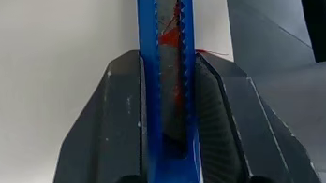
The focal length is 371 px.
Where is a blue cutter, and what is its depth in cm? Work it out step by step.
Position in the image: (164, 2)
Opposite edges: (138, 11), (192, 9)
Size in pixels = sqrt((192 - 138)^2 + (11 - 9)^2) = 54 px
Physical size ≈ 1.4 cm
Depth = focal length * physical size / size in pixels = 371 * 1.4 / 54 = 9.6 cm
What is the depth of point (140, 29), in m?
0.096
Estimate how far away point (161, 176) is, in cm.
9.3
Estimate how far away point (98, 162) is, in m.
0.061
